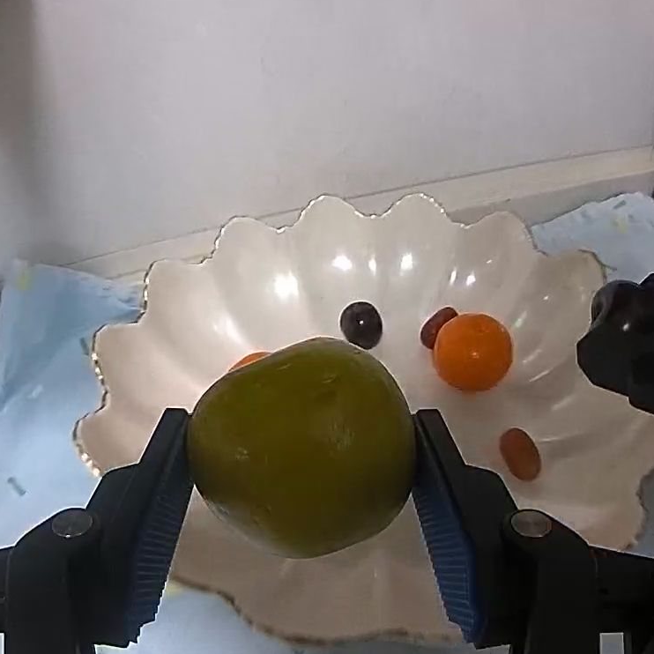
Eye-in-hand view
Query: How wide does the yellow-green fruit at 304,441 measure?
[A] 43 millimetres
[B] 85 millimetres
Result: [A]
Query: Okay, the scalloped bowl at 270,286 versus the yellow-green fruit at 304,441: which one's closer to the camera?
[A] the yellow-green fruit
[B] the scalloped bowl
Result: [A]
